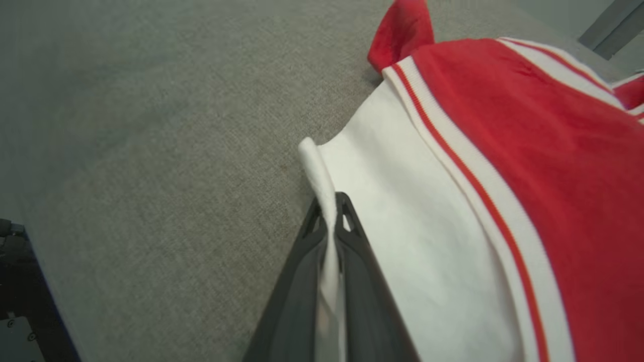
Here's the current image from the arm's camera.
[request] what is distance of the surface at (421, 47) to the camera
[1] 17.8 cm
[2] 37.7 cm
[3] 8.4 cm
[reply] 1
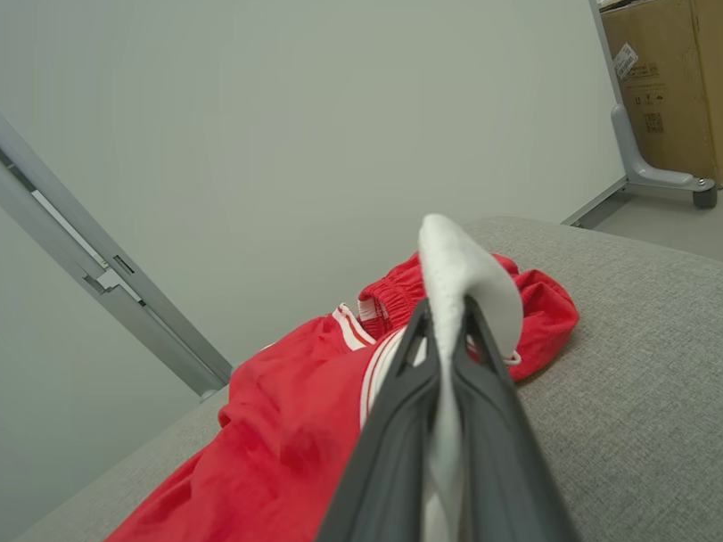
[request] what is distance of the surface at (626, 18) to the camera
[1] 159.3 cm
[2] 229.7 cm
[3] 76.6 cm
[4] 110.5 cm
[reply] 3
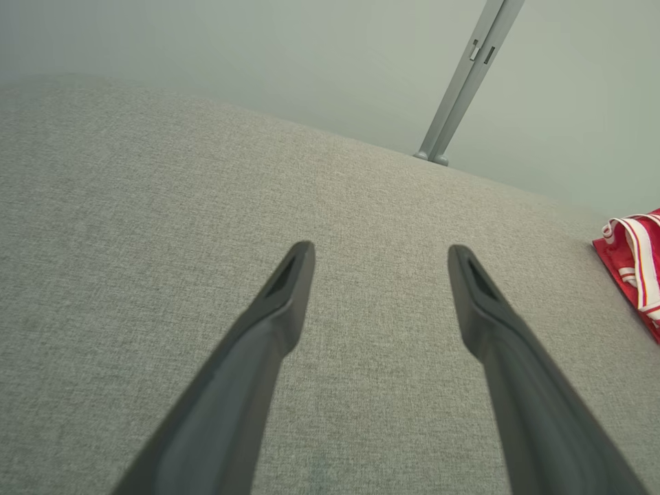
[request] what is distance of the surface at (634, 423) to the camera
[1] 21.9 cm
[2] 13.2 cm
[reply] 1
